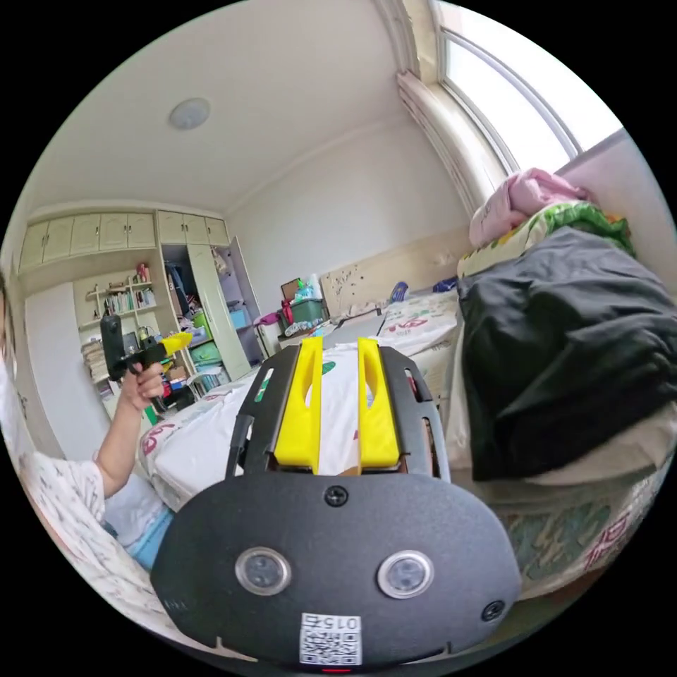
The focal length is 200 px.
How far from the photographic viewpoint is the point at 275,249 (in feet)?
10.07

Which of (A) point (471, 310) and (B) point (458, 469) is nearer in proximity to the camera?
(B) point (458, 469)

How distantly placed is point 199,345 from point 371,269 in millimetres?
2804

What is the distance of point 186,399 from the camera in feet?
7.28

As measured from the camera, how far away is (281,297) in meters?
3.24

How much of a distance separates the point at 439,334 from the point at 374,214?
2.46m

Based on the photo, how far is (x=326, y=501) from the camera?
44mm

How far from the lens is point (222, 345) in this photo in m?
2.92

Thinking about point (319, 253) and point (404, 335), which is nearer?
point (404, 335)

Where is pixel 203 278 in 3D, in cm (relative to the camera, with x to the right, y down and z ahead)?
(-223.2, -108.2, 275.3)

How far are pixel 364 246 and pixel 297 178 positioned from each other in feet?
5.62

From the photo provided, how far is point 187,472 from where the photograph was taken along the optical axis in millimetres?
311

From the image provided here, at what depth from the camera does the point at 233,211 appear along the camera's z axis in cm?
315.4

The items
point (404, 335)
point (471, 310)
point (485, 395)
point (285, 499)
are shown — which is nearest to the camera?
point (285, 499)

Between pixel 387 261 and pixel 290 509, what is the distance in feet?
9.29

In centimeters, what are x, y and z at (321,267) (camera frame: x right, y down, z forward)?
(-25.4, -115.5, 289.5)

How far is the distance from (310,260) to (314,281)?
1.173ft

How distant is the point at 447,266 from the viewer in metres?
2.26

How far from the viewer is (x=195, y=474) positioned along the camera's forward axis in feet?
0.99

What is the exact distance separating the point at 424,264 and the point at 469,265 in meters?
1.41

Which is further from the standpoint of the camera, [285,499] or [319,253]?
[319,253]

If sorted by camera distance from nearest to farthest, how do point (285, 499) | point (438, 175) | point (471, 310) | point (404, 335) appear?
point (285, 499) < point (471, 310) < point (404, 335) < point (438, 175)

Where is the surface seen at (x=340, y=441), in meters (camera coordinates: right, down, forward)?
(0.004, 0.174, 0.333)
